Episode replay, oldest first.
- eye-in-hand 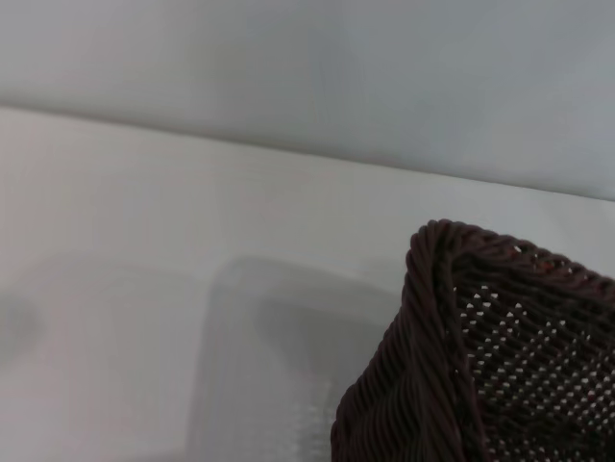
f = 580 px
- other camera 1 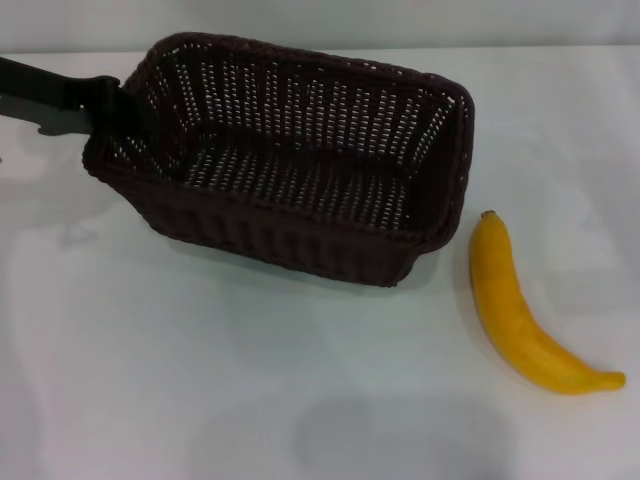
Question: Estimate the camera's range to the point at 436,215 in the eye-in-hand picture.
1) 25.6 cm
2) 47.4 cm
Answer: 2

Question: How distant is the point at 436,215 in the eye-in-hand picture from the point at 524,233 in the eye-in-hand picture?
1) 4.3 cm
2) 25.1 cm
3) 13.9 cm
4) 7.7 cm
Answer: 4

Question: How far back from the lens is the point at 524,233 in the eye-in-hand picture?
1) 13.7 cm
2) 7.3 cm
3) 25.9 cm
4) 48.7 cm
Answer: 4

